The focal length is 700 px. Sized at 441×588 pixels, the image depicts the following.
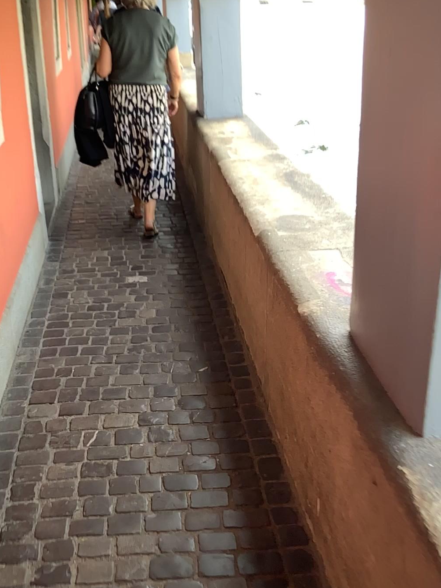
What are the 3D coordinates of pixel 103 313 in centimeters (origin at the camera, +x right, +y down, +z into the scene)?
(-58, 9, 343)

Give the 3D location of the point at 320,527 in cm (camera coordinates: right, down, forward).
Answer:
(26, 60, 184)

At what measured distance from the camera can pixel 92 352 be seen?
304 centimetres

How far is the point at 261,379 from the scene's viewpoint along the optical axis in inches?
105

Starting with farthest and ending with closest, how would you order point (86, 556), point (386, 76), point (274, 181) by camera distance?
point (274, 181), point (86, 556), point (386, 76)

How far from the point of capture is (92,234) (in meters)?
4.64

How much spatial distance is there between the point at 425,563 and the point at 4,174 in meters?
2.45

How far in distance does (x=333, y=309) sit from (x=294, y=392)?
29cm

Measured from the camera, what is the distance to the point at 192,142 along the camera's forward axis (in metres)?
4.79

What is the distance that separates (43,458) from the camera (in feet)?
7.64

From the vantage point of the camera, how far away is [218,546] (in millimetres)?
1941

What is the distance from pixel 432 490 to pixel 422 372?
22 centimetres

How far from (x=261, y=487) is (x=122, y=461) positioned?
47 centimetres

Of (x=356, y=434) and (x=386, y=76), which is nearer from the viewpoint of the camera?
(x=386, y=76)

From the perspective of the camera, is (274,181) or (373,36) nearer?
(373,36)

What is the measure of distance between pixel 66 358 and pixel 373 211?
1841mm

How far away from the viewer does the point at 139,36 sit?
4265 mm

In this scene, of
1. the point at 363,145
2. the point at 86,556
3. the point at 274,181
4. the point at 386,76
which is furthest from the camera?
the point at 274,181

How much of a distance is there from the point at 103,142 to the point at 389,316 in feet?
11.3

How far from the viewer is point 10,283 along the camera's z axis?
297 cm

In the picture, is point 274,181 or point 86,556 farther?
point 274,181

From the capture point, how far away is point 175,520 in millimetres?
2036

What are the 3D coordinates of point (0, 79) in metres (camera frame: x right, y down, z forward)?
(-0.99, -0.97, 3.07)
